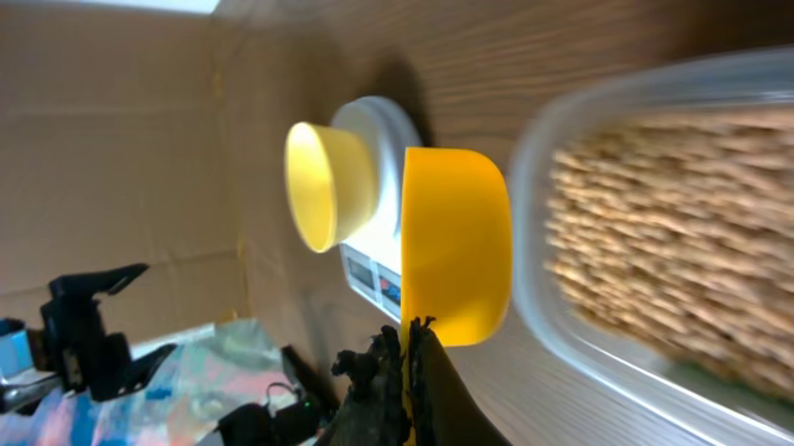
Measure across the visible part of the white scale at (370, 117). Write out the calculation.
Physical size ≈ 22.0 cm
Edge pixels: (373, 97), (389, 315)
Size in pixels = √((389 − 373)² + (315 − 97)²) = 219 px
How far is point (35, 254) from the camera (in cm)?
88.1
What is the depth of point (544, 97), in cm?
24.2
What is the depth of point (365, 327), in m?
0.516
